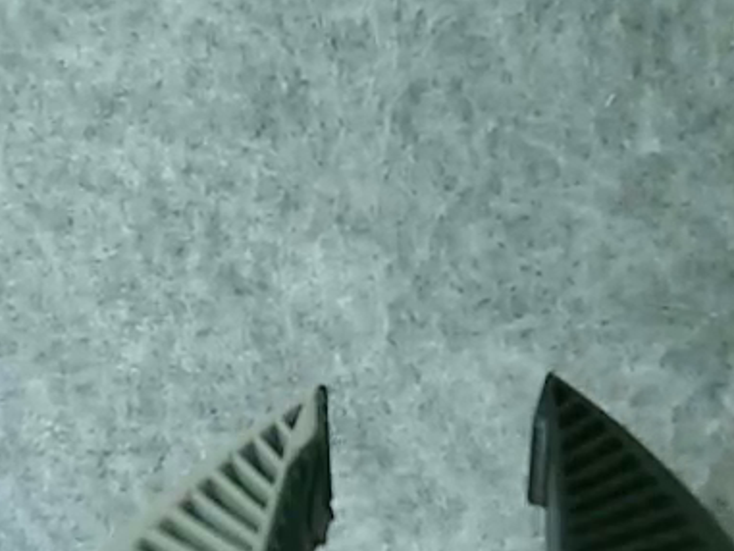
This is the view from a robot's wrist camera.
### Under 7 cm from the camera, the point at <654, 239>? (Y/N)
N

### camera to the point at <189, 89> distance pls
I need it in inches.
I'd estimate 6.0 in.

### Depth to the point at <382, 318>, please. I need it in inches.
Depth: 6.2 in.

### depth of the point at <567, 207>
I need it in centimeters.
Estimated at 15.1 cm.

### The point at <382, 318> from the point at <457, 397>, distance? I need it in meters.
It comes to 0.020 m.

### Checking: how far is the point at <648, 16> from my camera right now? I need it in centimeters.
14.4 cm from the camera.

